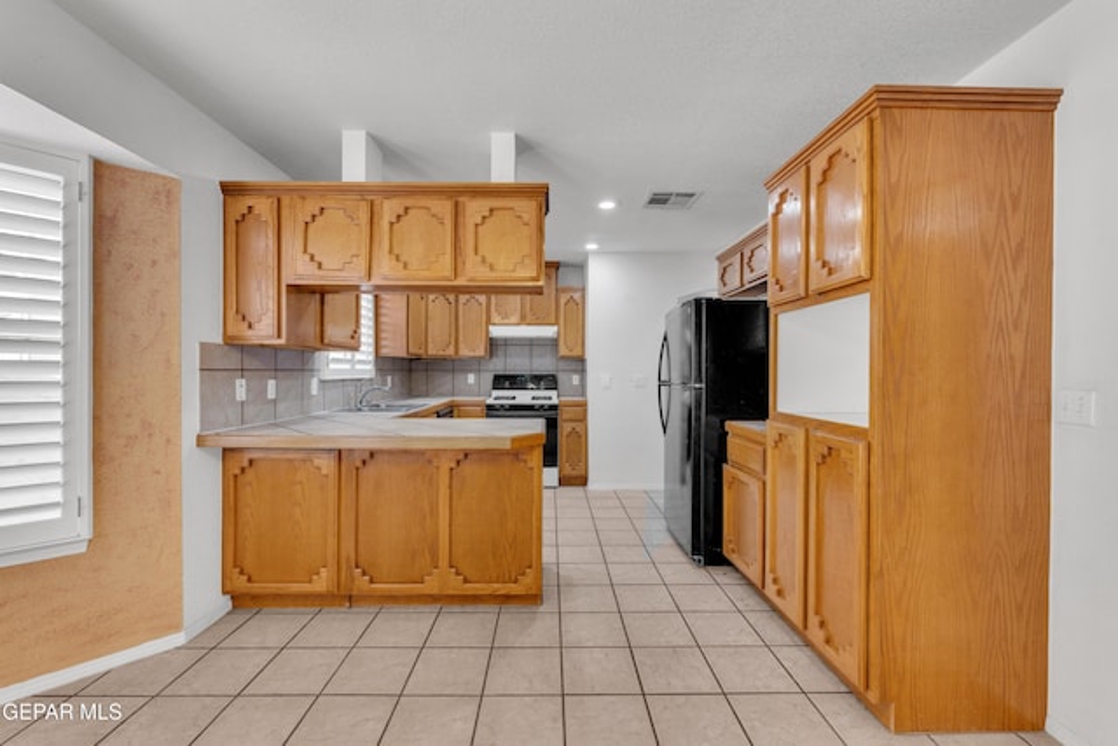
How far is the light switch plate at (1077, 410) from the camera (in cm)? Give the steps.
Edges: (1053, 408), (1096, 408)
Actual size ≈ 13.1 cm
Size in pixels = 1096 - 1053 = 43 px
Focal length ≈ 520 px
Depth = focal length × actual size / size in pixels = 520 × 13.1 / 43 = 158.4 cm
